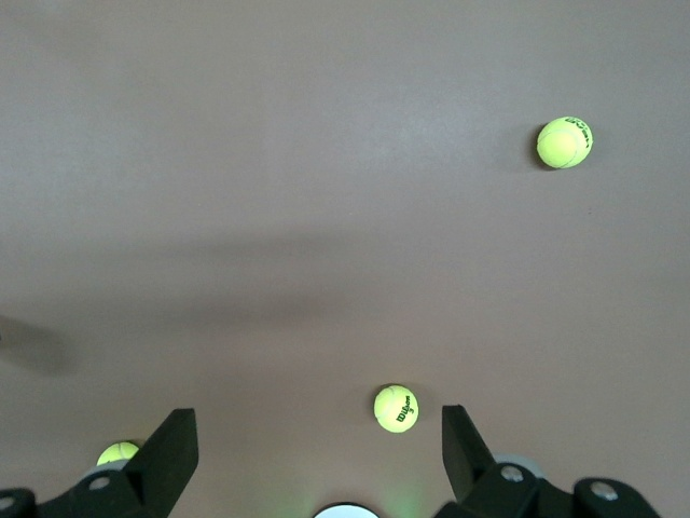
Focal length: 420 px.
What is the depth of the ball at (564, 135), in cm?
54.6
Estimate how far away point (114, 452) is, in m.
0.669
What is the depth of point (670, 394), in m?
0.657
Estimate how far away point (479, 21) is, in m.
0.554
